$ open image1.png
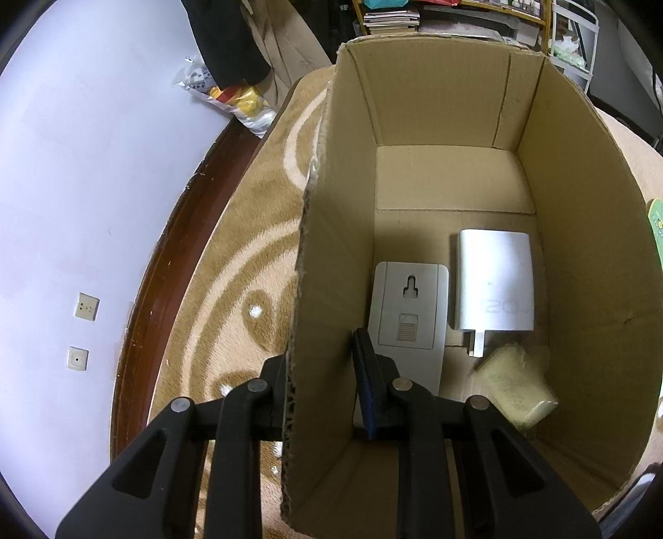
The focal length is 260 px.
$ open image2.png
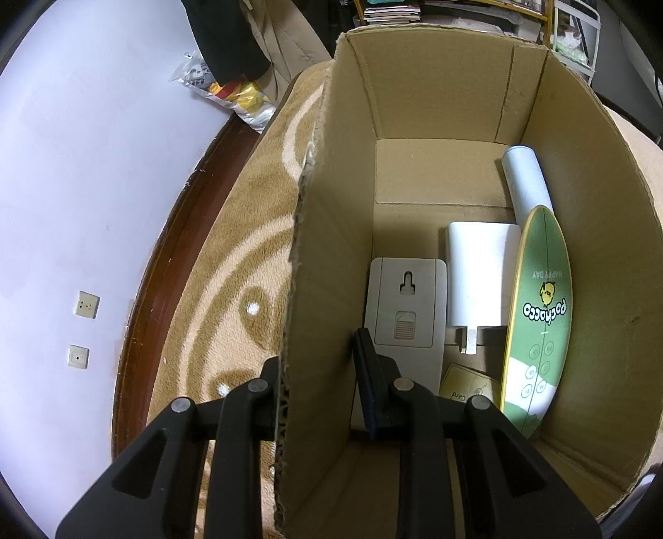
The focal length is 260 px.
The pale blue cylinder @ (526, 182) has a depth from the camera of 5.0 in.
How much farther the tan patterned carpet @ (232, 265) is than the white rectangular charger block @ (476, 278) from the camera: 4.1 in.
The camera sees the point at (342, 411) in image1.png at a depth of 4.5 in.
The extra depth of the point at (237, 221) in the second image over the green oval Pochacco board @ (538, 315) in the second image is 5.8 in.
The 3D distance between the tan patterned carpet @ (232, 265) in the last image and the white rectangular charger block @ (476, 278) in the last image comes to 7.9 in.
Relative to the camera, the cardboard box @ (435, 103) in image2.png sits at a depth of 5.9 in.
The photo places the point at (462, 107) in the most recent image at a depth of 5.8 in.
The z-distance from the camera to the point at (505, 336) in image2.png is 5.1 in.
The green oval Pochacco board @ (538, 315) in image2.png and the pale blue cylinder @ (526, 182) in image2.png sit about 3.6 in from each other.
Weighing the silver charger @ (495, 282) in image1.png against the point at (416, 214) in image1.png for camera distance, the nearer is the silver charger @ (495, 282) in image1.png.
